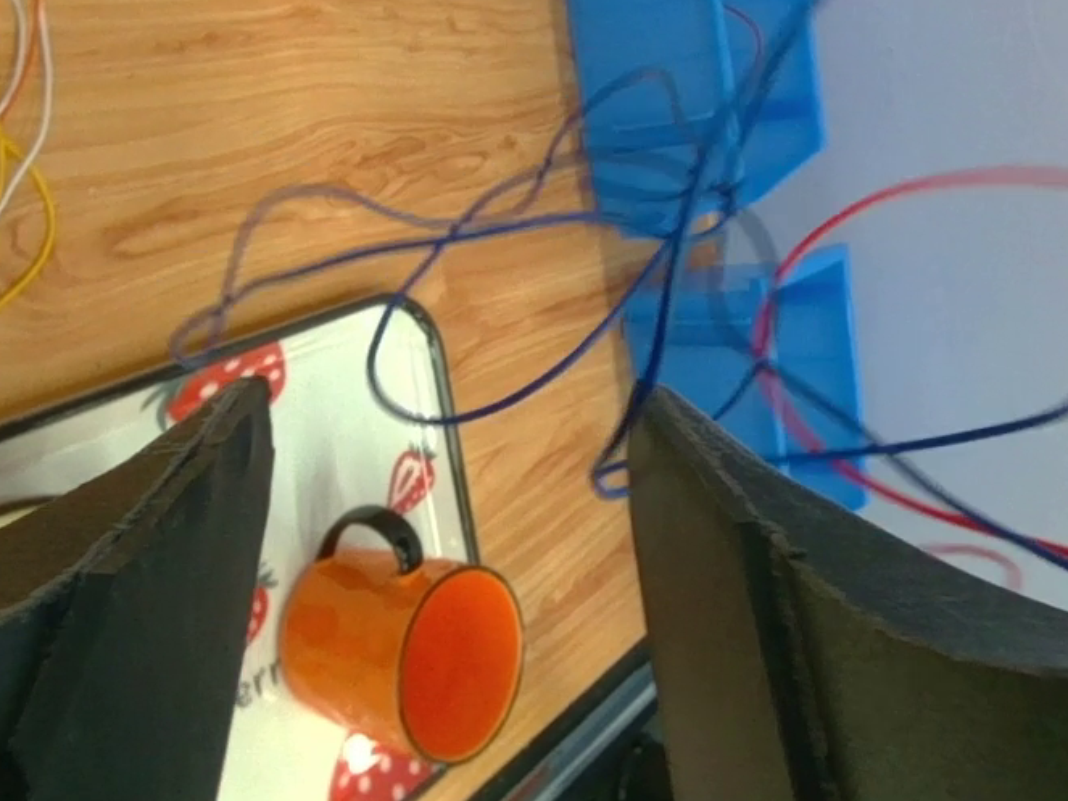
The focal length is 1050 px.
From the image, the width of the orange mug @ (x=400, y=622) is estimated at 118 mm.
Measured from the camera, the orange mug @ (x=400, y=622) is 453 mm away.
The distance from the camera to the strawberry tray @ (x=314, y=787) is 516 mm.
